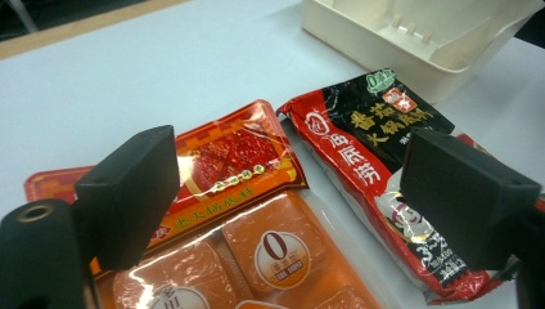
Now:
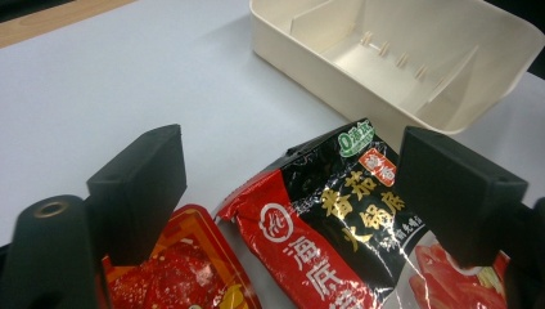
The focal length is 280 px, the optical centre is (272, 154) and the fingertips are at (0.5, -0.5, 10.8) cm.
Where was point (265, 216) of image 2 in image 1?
[310, 119]
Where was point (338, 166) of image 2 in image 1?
[365, 98]
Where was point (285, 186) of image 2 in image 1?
[325, 103]
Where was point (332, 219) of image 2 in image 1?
[359, 129]
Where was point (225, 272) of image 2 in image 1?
[279, 148]
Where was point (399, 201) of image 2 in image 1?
[411, 119]
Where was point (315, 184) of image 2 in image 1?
[347, 106]
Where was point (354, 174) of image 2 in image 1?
[377, 105]
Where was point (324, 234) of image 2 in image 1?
[352, 134]
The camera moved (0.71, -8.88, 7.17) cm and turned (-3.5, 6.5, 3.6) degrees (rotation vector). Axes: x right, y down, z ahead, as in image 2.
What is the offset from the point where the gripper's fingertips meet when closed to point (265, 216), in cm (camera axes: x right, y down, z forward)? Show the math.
In image 1: (310, 119)
Lens distortion: small
With the camera's turn undone = (310, 119) rotated by (3.5, -6.5, -3.6) degrees = (275, 101)
Parallax in y = 101 - 216 = -115 px
Pixels from centre = 101 - 154 = -53 px
Depth = (focal length × move down - pixels from centre × move ahead) / parallax = (280 × (-8.88) - (-53) × 7.17) / (-115) = (-2486.4 - (-380.01)) / (-115) = -2106.39 / (-115) = 18.3 cm
Right of the camera = (x - centre x) × depth / focal length = (265 - 272) × 18.3 / 280 = -0.5 cm
Down from the camera = (y - centre y) × depth / focal length = (216 - 154) × 18.3 / 280 = 4.1 cm
Offset = (right, down, depth) - fingertips = (-0.5, 4.1, 18.3) - (0.5, -0.5, 10.8) = (-1.0, 4.6, 7.5) cm
Between the fingers? no
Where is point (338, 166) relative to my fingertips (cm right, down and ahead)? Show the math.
In image 1: (365, 98)
Lens distortion: small
With the camera's turn undone = (365, 98) rotated by (3.5, -6.5, -3.6) degrees = (328, 77)
Parallax in y = 77 - 166 = -89 px
Pixels from centre = 77 - 154 = -77 px
Depth = (focal length × move down - pixels from centre × move ahead) / parallax = (280 × (-8.88) - (-77) × 7.17) / (-89) = (-2486.4 - (-552.09)) / (-89) = -1934.31 / (-89) = 21.7 cm
Right of the camera = (x - centre x) × depth / focal length = (338 - 272) × 21.7 / 280 = 5.1 cm
Down from the camera = (y - centre y) × depth / focal length = (166 - 154) × 21.7 / 280 = 0.9 cm
Offset = (right, down, depth) - fingertips = (5.1, 0.9, 21.7) - (0.5, -0.5, 10.8) = (4.6, 1.4, 10.9) cm
Between the fingers? no
